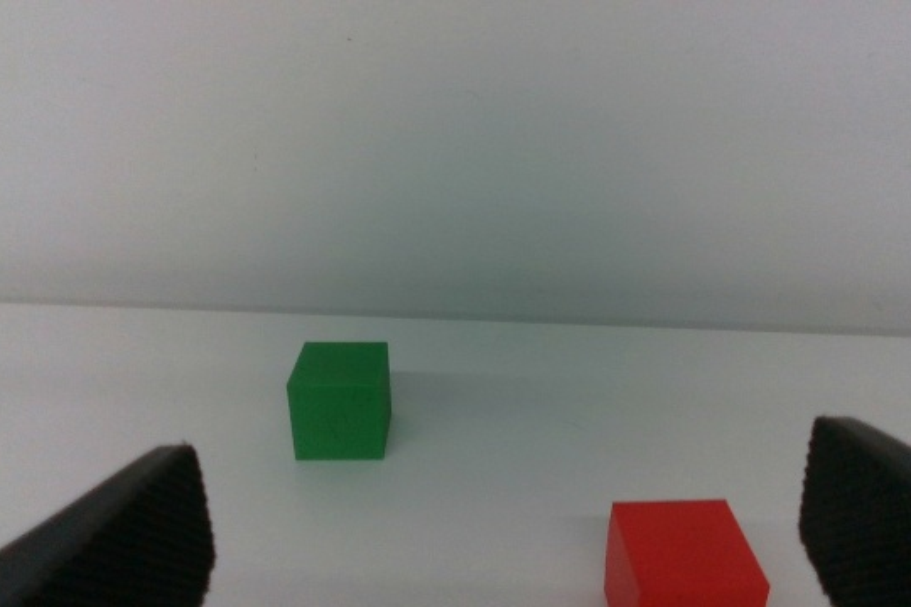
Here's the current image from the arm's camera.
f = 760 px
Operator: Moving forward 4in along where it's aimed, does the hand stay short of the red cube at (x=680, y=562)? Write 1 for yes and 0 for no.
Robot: 1
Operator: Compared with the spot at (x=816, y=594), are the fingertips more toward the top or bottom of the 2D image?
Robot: top
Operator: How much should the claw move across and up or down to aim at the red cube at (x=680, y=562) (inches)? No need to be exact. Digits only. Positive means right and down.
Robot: [3, 5]
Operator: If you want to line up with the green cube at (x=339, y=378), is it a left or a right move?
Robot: left
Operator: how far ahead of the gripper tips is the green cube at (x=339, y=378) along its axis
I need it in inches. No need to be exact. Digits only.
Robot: 11
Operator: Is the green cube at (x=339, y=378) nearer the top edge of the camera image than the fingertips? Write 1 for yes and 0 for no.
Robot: 1
